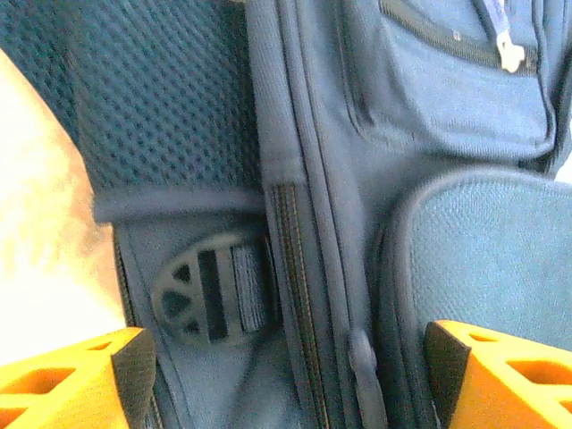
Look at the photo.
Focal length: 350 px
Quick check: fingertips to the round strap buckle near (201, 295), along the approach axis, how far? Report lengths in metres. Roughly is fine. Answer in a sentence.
The round strap buckle near (201, 295) lies ahead of the gripper tips, along the gripper axis, by 0.01 m.
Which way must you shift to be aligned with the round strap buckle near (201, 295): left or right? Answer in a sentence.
With the gripper as reference, the round strap buckle near (201, 295) sits to the left.
